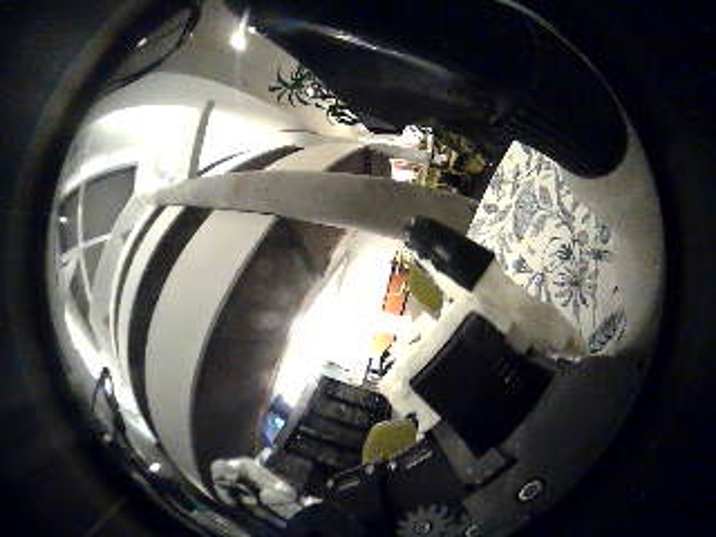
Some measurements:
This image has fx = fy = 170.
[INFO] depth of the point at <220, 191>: 203 cm
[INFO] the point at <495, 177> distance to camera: 37 cm
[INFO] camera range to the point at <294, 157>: 318 cm
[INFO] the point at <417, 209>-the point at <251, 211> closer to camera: the point at <417, 209>
